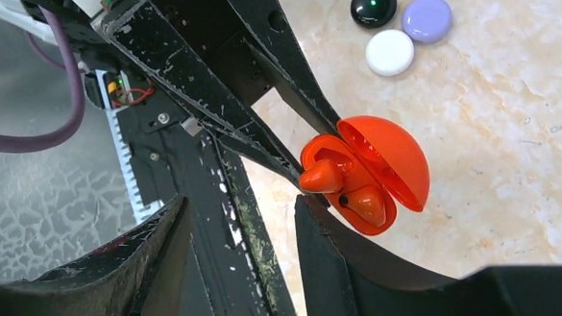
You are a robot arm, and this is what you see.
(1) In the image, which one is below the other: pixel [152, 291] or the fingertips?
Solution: Pixel [152, 291]
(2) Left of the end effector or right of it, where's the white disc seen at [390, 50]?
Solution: Right
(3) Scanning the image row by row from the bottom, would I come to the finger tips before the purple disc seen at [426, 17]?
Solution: Yes
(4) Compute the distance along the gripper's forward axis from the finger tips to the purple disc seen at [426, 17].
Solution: ~27.2 cm
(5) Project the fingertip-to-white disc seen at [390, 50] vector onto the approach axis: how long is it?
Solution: ~25.3 cm
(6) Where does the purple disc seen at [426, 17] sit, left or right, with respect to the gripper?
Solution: Right
